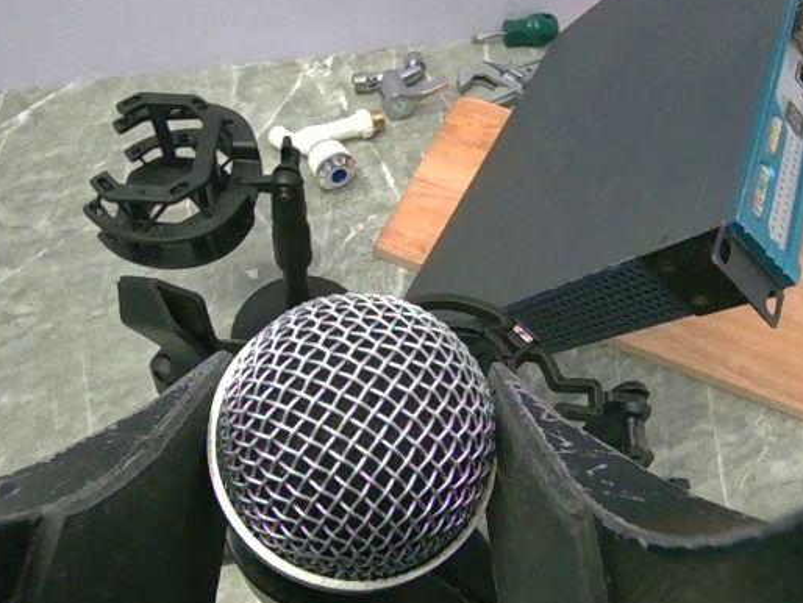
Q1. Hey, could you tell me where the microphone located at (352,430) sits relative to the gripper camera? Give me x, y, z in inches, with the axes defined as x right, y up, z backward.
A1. -0.3, -0.9, -4.3

